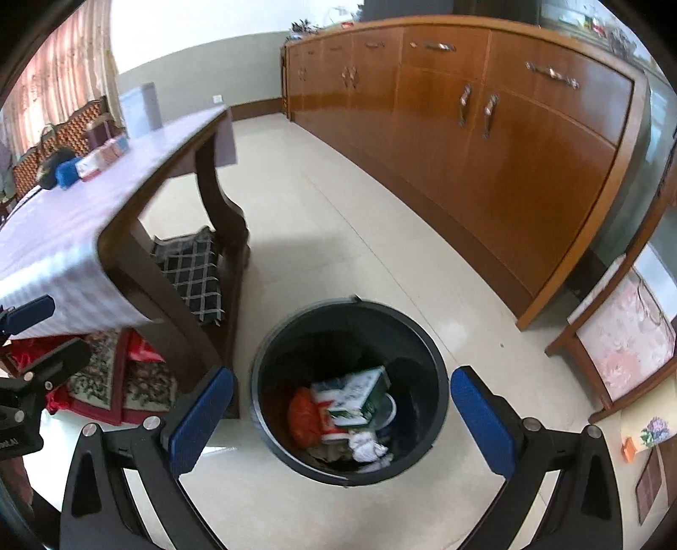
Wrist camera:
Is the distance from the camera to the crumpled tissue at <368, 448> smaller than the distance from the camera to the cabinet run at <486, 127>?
yes
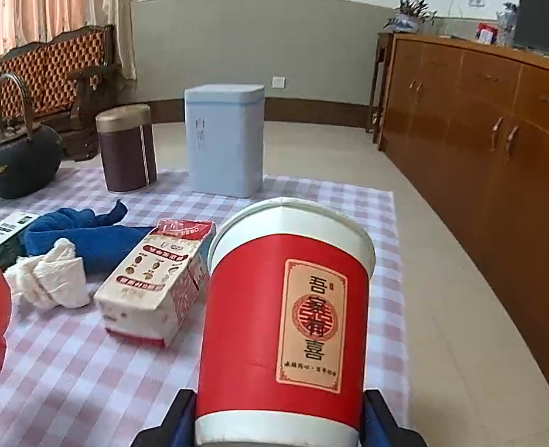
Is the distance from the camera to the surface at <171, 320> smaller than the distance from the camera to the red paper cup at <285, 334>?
no
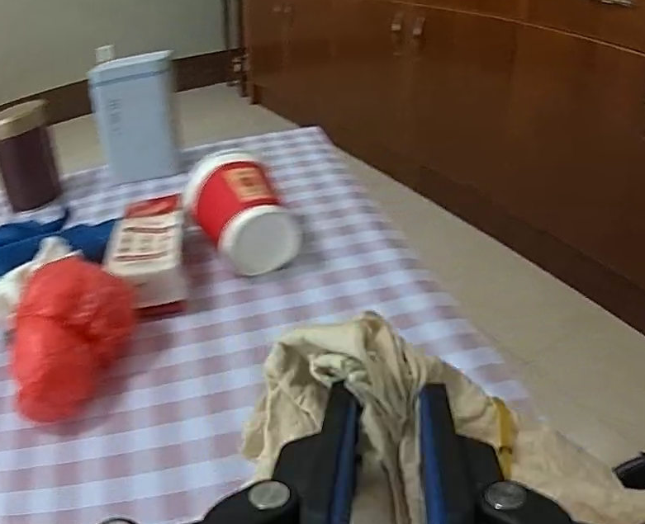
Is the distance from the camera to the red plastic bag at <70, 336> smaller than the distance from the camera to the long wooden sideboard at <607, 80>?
yes
